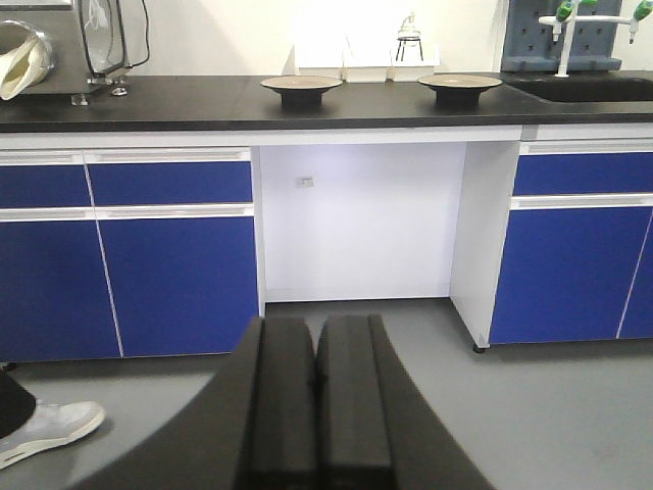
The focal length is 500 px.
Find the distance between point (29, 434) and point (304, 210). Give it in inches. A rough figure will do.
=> Best guess: 38 inches.
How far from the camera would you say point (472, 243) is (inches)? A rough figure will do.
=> Roughly 62 inches.
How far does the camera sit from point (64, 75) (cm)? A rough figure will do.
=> It's about 128 centimetres away.
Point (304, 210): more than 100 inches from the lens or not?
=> no
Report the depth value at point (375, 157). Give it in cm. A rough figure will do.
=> Roughly 161 centimetres from the viewpoint.
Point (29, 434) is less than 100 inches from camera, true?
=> yes
